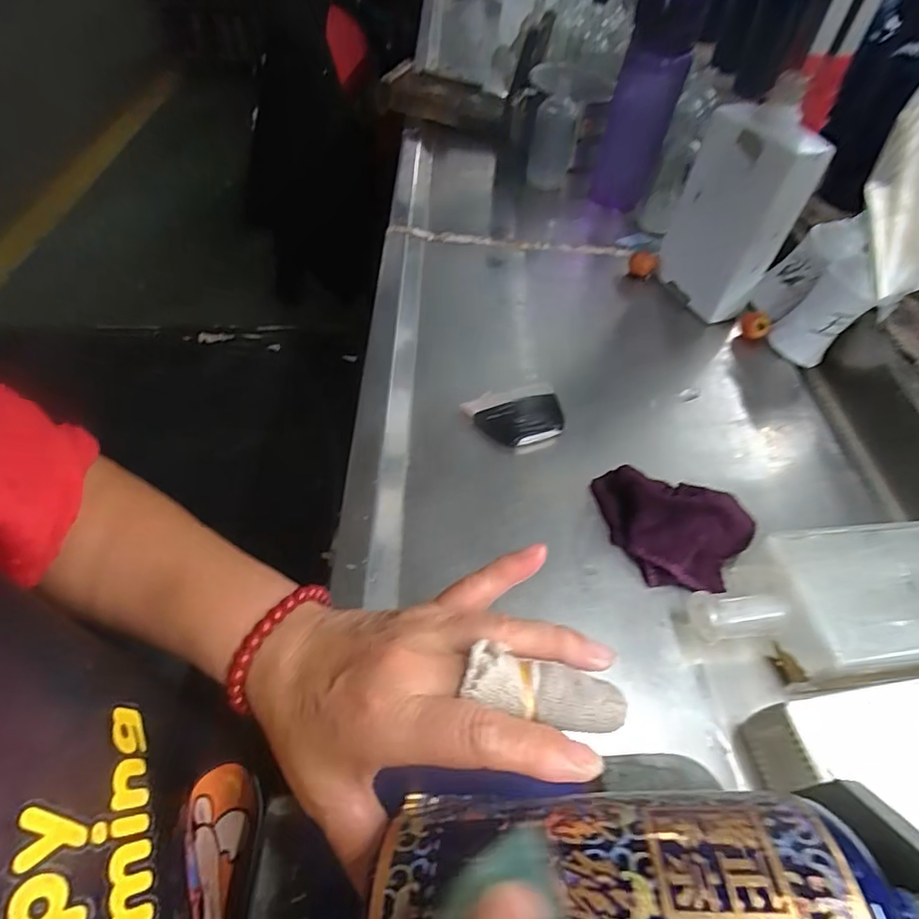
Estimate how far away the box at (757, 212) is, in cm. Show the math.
Edges: (793, 107), (683, 296)
Real size ≈ 21.9 cm
Apparent size = sqrt((793 - 683)^2 + (296 - 107)^2) = 219 px
Focal length ≈ 550 px
Distance = focal length * real size / apparent size = 550 * 21.9 / 219 = 55.0 cm
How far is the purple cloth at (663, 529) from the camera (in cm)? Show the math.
Edges: (590, 491), (754, 537)
Real size ≈ 12.1 cm
Apparent size = sqrt((754 - 590)^2 + (537 - 491)^2) = 170 px
Distance = focal length * real size / apparent size = 550 * 12.1 / 170 = 39.1 cm
